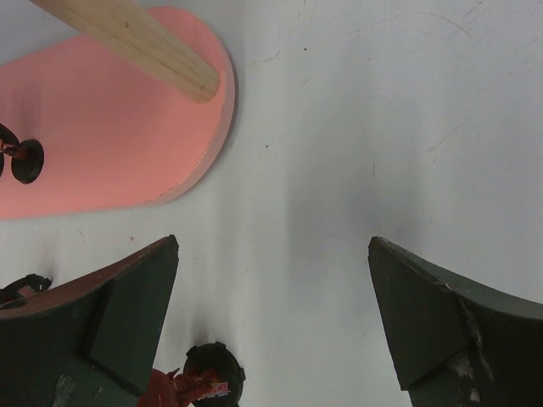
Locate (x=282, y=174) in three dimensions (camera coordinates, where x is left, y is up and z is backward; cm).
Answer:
(-0.5, 2.5, -26.4)

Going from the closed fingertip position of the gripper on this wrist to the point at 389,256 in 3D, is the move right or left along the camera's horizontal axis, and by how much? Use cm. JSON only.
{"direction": "right", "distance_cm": 4.3}

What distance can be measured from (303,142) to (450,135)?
103 mm

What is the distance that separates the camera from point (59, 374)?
0.07 metres

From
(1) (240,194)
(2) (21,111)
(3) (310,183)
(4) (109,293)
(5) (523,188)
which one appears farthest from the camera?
(2) (21,111)

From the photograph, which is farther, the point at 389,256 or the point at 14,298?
the point at 14,298

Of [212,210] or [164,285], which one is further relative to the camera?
[212,210]

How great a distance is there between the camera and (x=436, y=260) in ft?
0.71

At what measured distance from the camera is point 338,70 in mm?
254

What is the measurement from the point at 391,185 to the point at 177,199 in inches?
7.22

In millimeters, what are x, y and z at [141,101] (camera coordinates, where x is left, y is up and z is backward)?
(118, 92, -289)

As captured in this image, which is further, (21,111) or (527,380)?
(21,111)

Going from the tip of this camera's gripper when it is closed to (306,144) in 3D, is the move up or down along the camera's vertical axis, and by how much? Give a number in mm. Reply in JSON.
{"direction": "up", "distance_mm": 65}

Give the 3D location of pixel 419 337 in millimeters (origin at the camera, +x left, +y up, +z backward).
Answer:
(-42, -39, -97)

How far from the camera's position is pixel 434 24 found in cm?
23.0

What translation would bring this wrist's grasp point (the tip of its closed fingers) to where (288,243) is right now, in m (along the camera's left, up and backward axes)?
(-0.012, -0.012, -0.107)

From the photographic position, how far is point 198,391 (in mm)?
236

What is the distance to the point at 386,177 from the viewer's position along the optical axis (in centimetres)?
23.3

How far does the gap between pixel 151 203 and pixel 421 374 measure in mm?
247

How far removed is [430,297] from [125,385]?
9.2 centimetres

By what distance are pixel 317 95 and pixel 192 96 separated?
97mm

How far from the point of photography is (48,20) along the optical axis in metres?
0.39

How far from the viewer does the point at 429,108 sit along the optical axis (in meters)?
0.23

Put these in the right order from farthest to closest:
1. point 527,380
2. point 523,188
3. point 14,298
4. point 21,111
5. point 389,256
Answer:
point 21,111 → point 14,298 → point 523,188 → point 389,256 → point 527,380

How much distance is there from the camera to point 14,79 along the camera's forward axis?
0.37 meters

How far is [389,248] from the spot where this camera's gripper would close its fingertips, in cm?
5.1
